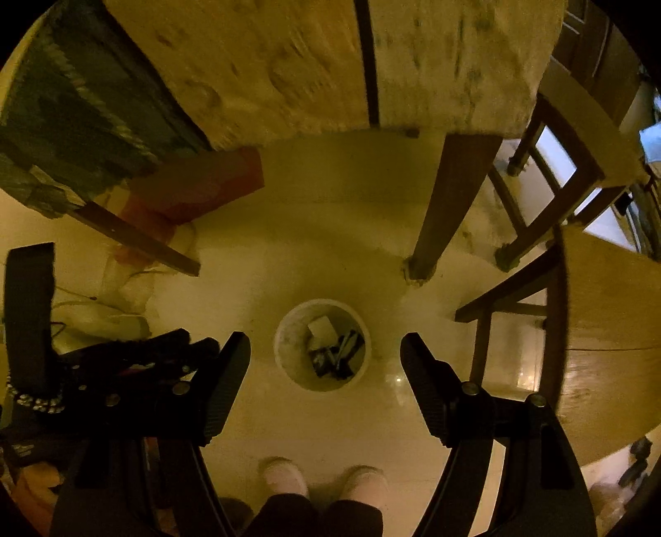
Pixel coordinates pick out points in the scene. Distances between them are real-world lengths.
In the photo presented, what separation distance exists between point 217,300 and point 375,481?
0.650m

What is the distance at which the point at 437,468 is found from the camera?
448 mm

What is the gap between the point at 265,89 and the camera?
126mm

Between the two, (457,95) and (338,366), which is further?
(338,366)

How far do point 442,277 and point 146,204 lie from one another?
2.910 ft

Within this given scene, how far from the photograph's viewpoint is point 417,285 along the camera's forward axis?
59.7 cm

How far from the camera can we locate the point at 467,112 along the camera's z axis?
0.123 metres

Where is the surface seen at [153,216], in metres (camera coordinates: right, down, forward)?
(-0.560, -0.189, 0.686)

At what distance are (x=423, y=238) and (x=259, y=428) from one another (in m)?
0.597

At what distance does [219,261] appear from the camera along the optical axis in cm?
73.1

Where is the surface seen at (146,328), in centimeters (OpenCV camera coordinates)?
(-59.9, 18.5, 69.7)

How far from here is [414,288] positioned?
1.957 ft

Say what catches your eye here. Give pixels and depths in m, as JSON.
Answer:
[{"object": "round white plastic bin", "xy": [289, 355], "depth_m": 0.486}]

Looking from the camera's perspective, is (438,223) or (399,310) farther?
(399,310)

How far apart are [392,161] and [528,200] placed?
1.526 feet

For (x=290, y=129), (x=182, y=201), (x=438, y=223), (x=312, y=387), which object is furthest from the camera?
(x=182, y=201)

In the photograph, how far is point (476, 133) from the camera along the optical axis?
0.466 ft

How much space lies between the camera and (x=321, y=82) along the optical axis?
120 mm
